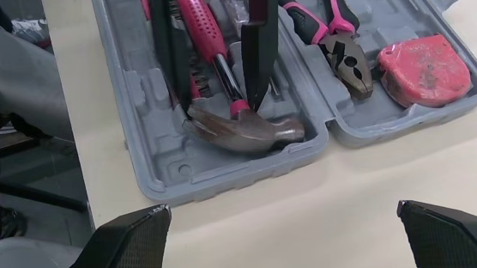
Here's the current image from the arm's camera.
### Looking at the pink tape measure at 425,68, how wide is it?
approx. 5.9 cm

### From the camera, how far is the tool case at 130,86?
approx. 22.7 cm

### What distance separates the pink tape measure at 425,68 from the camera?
approx. 23.5 cm

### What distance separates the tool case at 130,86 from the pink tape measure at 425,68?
approx. 20.3 cm

